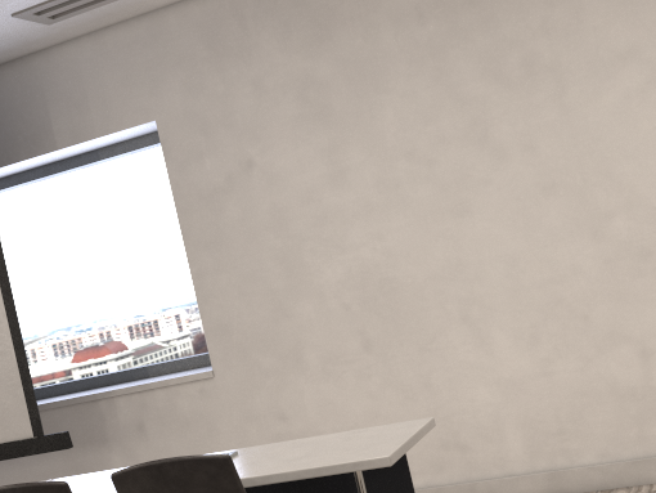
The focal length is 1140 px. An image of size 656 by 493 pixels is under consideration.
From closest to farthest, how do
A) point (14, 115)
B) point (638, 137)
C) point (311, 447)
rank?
point (311, 447) < point (638, 137) < point (14, 115)

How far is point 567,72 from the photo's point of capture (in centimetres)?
561

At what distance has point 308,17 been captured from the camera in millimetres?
5983

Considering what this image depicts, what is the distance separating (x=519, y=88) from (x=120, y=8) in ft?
6.94

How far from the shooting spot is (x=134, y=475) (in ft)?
10.2

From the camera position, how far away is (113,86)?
635 cm

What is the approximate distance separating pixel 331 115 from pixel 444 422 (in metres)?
1.68

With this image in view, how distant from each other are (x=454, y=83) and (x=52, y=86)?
232 cm

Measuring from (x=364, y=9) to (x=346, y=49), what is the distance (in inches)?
8.6

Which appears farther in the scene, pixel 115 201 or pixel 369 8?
pixel 115 201

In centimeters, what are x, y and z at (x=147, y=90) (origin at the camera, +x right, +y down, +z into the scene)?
(-100, -87, 629)

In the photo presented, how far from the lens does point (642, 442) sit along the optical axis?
18.4 feet

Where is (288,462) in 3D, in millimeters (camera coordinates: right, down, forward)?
(-122, 666, 3520)

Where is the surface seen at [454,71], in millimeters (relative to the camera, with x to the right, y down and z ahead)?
(621, -867, 5769)

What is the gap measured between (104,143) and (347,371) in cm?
201

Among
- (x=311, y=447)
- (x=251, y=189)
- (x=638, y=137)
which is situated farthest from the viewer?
(x=251, y=189)

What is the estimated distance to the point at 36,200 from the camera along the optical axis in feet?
23.1

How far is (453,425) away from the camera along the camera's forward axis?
5.87m

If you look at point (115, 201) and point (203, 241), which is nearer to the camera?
point (203, 241)

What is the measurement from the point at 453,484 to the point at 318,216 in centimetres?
153

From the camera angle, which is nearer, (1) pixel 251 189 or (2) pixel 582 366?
(2) pixel 582 366

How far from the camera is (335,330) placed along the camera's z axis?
603 cm

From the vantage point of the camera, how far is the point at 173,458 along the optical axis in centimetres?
305
